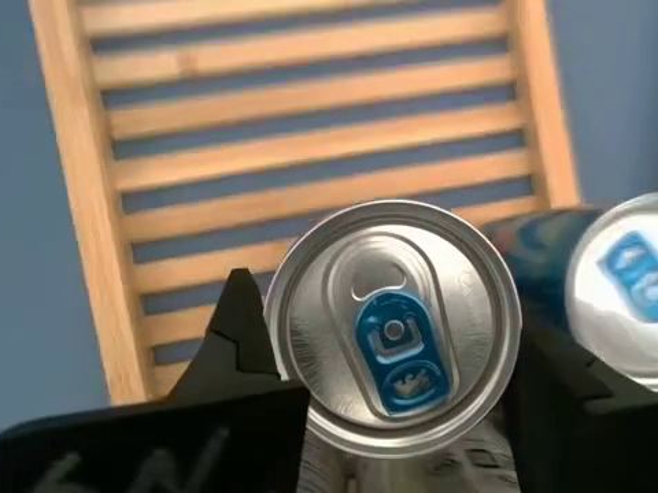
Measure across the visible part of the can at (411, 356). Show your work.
Actual span ≈ 5.4 cm
Edge pixels: (338, 212), (454, 439)
Apparent span = √((454 - 338)² + (439 - 212)²) = 255 px
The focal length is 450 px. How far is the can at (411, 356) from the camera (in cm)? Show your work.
Depth = focal length × actual span / apparent span = 450 × 5.4 / 255 = 9.5 cm
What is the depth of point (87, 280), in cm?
21.0
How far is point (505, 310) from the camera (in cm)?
9.6
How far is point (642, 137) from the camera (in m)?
0.263
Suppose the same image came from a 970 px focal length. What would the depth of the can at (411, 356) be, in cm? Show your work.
Depth = focal length × actual span / apparent span = 970 × 5.4 / 255 = 20.5 cm
